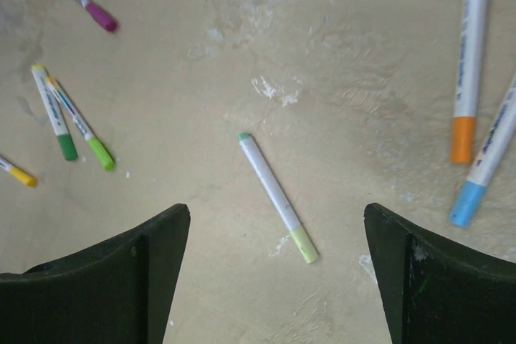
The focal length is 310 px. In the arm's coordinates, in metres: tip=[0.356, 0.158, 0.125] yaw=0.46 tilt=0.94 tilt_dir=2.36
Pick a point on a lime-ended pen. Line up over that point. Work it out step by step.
Lime-ended pen: pixel (55, 89)
Spot straight below the gripper: (331, 192)
Error right in the picture ~ -0.321 m
Error up in the picture ~ 0.113 m
Picture right, in the arm's axes = (cos(yaw), sin(yaw)) = (cos(0.46), sin(0.46)) = (0.896, 0.444)
Picture up, in the arm's axes = (-sin(yaw), cos(yaw)) = (-0.444, 0.896)
Move = error right * picture right + error up * picture up = -0.321 * (0.896, 0.444) + 0.113 * (-0.444, 0.896) = (-0.338, -0.041) m
Goal = tip + move = (0.356, 0.158) + (-0.338, -0.041) = (0.018, 0.117) m
Length of the move = sqrt((-0.338)**2 + (-0.041)**2) = 0.340 m
Lined up to begin with (within 0.02 m)? 0.340 >= 0.02, so no
